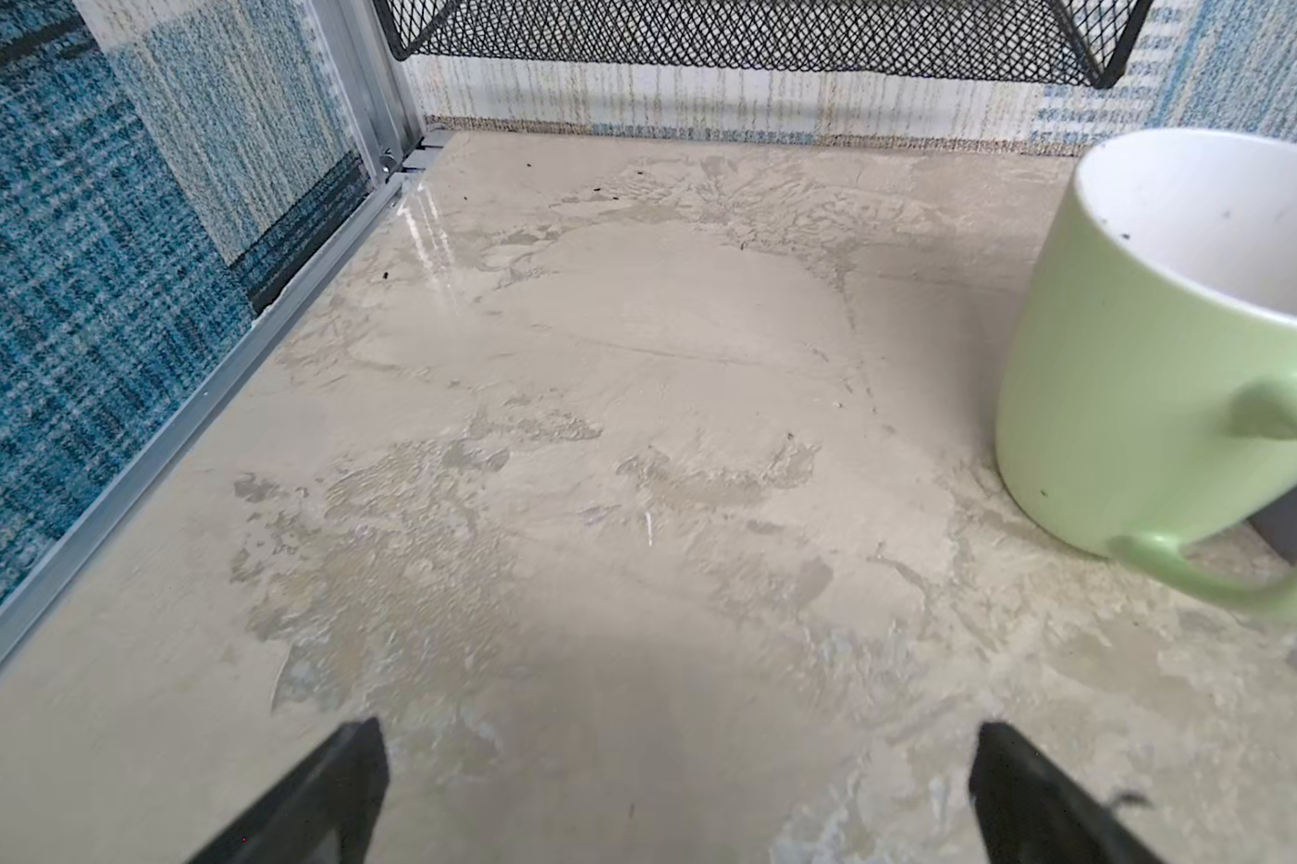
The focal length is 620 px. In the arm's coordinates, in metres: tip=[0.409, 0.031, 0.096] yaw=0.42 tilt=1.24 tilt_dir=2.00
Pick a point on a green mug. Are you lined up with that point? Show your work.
Green mug: pixel (1190, 327)
Spot straight below the gripper: (682, 816)
Gap right in the image ≈ 0.113 m
Gap up in the image ≈ 0.064 m
Image right, in the arm's axes = (cos(yaw), sin(yaw)) = (cos(0.42), sin(0.42)) = (0.913, 0.408)
Image up, in the arm's axes = (-sin(yaw), cos(yaw)) = (-0.408, 0.913)
Move = gap right * image right + gap up * image up = 0.113 * (0.913, 0.408) + 0.064 * (-0.408, 0.913) = (0.077, 0.105) m
Target = tip + move = (0.409, 0.031) + (0.077, 0.105) = (0.486, 0.136) m
Distance to move = sqrt(0.077^2 + 0.105^2) = 0.130 m
Lined up (within 0.02 m)? 0.130 >= 0.02, so no
